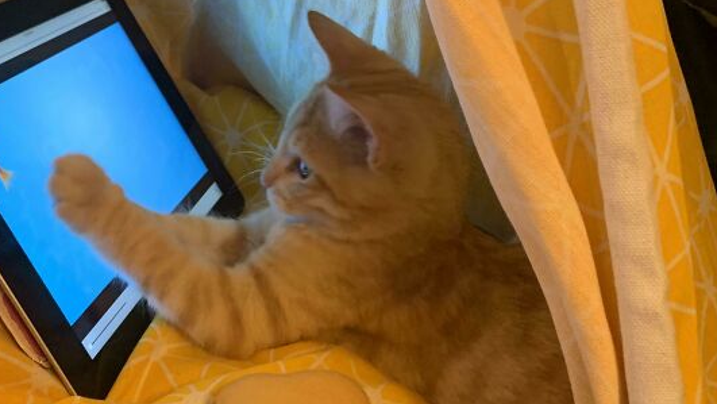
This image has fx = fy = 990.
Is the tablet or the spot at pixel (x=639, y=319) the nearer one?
The spot at pixel (x=639, y=319) is closest.
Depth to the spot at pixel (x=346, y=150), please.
54.5 centimeters from the camera.
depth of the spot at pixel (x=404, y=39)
59.7 centimeters.
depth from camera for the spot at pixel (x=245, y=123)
Around 69.2 centimeters.
